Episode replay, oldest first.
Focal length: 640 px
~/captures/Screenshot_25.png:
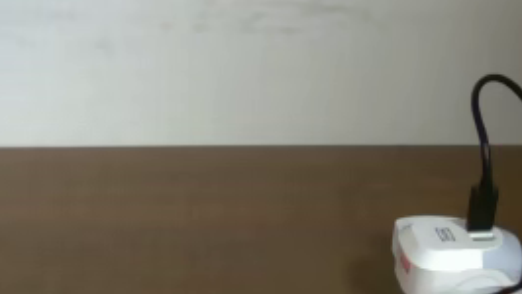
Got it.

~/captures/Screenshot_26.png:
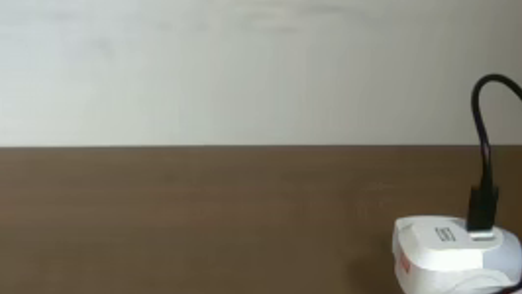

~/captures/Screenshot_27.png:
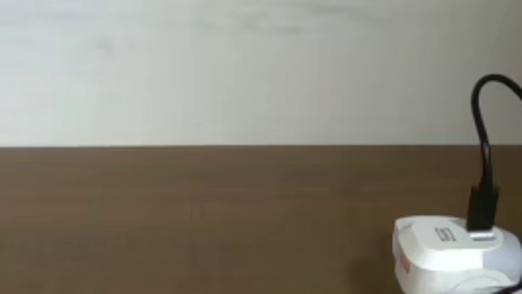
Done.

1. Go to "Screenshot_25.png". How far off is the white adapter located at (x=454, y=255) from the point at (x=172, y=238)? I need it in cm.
Somewhere around 21.0 cm.
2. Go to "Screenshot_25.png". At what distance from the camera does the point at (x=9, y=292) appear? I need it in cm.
Depth: 40.5 cm.
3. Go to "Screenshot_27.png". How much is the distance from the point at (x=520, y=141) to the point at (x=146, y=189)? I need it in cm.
38.5 cm
